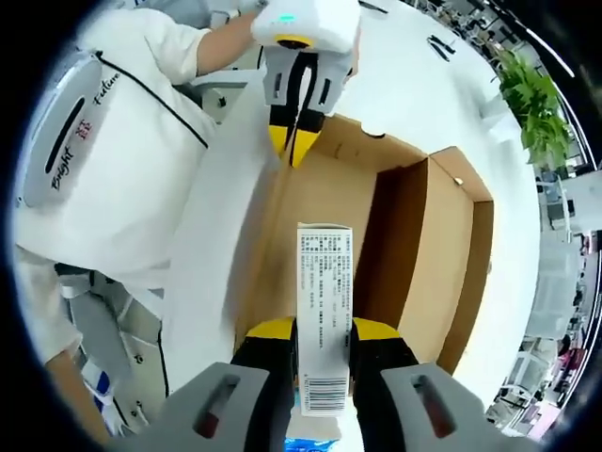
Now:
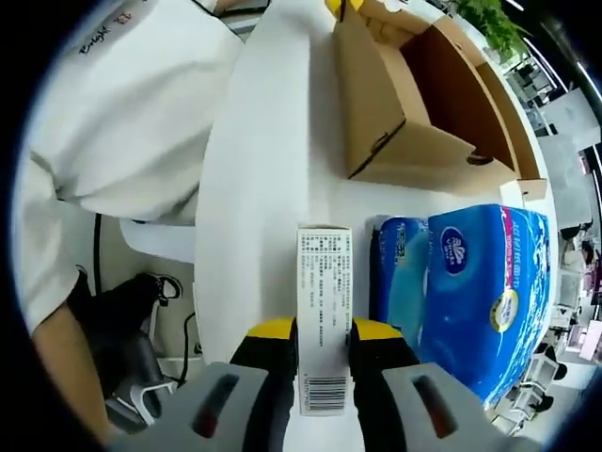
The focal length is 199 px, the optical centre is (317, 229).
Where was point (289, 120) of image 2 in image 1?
[212, 288]
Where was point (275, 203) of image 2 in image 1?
[199, 340]
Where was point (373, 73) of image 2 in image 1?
[240, 323]
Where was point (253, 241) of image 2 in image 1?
[188, 352]
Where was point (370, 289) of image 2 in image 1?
hidden
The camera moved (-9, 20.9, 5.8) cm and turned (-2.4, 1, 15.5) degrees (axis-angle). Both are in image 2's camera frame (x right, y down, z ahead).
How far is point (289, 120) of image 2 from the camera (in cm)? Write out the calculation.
Match in image 1: (212, 288)
Lens distortion: too large to triangulate
Estimated depth ~ 17.0 cm
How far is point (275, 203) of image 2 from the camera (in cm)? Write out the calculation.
Match in image 1: (199, 340)
Lens distortion: too large to triangulate
Estimated depth ~ 16.0 cm
